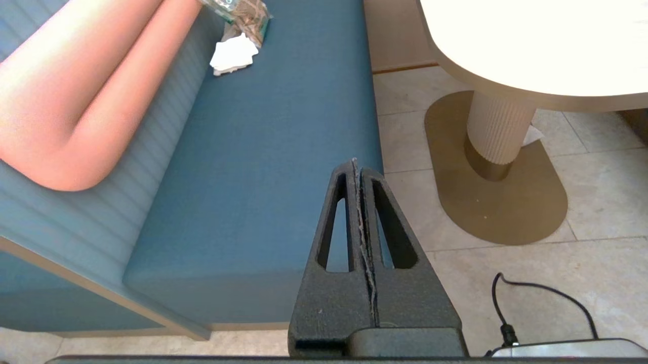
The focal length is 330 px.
<question>Depth to the tiled floor located at (x=582, y=202), please.</question>
<answer>1021 mm</answer>
<question>Depth to point (x=591, y=192), please.</question>
<answer>1034 mm</answer>
<question>Depth to the blue bench seat located at (x=253, y=177), please.</question>
<answer>763 mm</answer>
<question>Depth to point (x=132, y=230), please.</question>
<answer>743 mm</answer>
